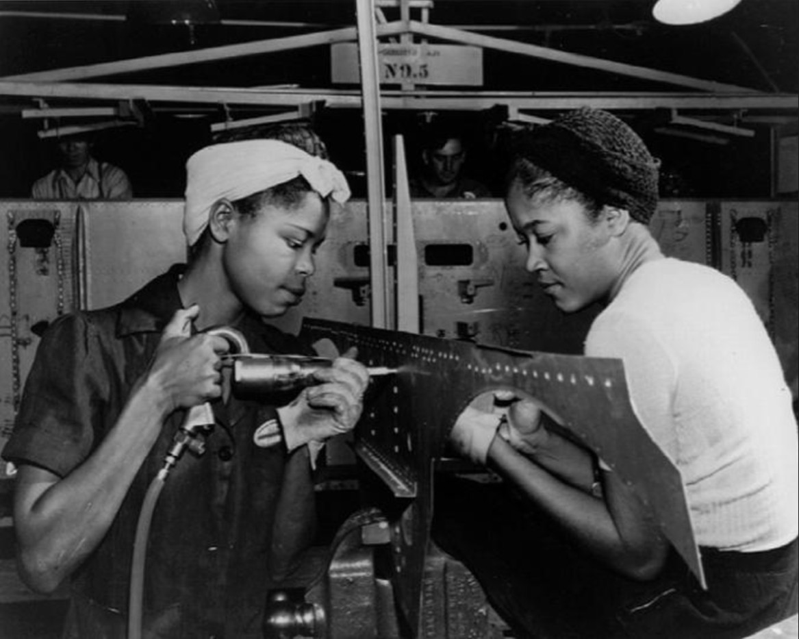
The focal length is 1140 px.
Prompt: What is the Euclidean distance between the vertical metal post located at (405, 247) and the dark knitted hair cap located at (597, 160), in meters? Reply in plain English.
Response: Estimated: 0.67 m.

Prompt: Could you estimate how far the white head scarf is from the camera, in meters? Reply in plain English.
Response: About 1.89 m from the camera.

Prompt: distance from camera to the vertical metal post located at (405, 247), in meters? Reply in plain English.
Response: Maybe 2.42 m.

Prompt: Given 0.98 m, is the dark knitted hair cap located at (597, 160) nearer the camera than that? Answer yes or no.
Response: no

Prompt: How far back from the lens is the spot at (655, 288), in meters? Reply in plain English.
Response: 1.71 m or so.

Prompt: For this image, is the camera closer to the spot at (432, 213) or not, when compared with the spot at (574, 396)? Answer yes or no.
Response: no

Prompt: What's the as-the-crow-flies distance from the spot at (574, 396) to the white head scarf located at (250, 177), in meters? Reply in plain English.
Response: Straight line: 0.75 m.

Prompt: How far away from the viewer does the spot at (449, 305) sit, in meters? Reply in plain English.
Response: Roughly 3.37 m.

